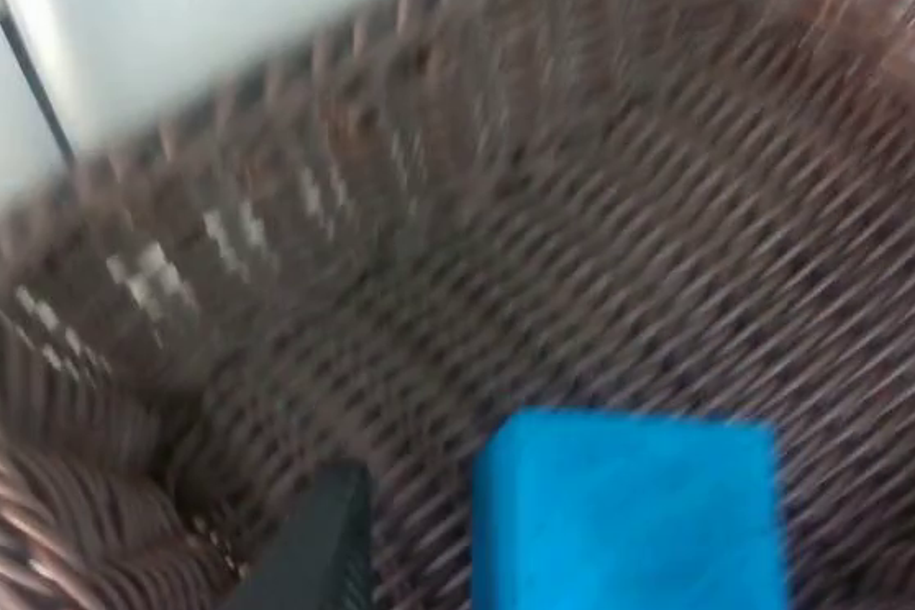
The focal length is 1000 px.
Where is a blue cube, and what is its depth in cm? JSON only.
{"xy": [617, 518], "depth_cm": 18.0}
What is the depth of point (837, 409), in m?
0.25
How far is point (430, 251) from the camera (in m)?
0.26
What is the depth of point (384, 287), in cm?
25.6
